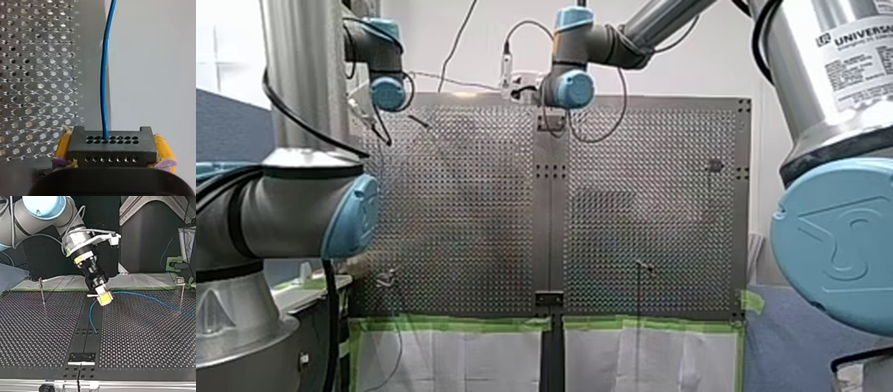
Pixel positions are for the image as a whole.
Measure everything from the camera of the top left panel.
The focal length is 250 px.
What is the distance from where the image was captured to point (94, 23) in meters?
0.422

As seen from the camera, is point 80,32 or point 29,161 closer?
point 29,161

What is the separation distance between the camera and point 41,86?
39.8 cm

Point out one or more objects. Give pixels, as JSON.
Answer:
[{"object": "black connector", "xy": [111, 147]}]

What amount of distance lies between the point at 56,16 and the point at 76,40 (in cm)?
5.0

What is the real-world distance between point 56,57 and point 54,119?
10.1cm

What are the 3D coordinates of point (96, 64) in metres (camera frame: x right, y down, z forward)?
(-0.002, -0.056, 0.417)

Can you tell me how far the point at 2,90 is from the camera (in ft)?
1.273

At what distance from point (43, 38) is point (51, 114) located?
12.3cm

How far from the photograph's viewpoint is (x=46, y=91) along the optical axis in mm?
399

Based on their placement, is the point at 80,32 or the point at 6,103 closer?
the point at 6,103

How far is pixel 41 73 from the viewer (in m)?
0.400

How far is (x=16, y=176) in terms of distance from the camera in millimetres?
380

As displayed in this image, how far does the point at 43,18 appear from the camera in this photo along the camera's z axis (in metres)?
0.408

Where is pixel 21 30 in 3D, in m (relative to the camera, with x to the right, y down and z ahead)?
(-0.120, -0.106, 0.400)

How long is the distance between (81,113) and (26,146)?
0.325 ft

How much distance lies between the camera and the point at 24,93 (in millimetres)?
393
